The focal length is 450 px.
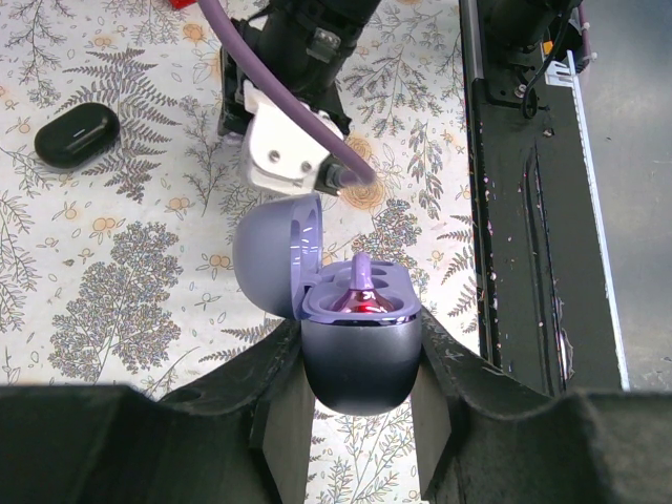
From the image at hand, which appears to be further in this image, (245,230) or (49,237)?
(49,237)

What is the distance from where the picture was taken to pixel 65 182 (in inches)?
15.22

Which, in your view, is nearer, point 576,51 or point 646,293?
point 646,293

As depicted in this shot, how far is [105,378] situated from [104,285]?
72 mm

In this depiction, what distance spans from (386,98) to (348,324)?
409 mm

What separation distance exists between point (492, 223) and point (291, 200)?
0.356 meters

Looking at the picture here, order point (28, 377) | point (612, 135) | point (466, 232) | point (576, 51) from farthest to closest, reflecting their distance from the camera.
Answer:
point (576, 51) → point (612, 135) → point (466, 232) → point (28, 377)

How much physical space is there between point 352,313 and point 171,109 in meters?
0.388

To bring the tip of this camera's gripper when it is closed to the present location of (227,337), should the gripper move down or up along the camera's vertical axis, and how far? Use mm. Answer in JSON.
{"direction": "down", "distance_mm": 48}

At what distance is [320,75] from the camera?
0.299m

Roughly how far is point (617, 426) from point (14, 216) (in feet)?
1.439

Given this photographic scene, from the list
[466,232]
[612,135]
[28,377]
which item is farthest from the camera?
[612,135]

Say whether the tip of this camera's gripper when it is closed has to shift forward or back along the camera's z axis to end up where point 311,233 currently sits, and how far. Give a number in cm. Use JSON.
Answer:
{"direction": "back", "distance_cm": 3.5}

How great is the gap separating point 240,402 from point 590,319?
42.4 cm

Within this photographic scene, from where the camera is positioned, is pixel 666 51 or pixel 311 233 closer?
pixel 311 233

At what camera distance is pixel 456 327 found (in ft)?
1.284

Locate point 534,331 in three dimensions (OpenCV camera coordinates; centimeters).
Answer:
(18.2, 7.3, 39.9)

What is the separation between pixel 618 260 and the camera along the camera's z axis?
17.03 inches

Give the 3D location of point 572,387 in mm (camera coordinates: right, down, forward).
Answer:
(211, 121, 384)

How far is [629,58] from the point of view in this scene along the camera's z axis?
0.526 m

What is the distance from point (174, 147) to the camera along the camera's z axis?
0.410 m

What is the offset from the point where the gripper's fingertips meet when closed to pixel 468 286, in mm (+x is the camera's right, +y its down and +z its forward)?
(113, 11, 257)

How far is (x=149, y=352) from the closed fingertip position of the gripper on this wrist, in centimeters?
26.0

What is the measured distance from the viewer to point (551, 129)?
1.549 feet

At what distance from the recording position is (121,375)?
345 mm

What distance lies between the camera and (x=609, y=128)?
48.5cm

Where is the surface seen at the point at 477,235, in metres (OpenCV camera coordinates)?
(0.137, -0.016, 0.429)
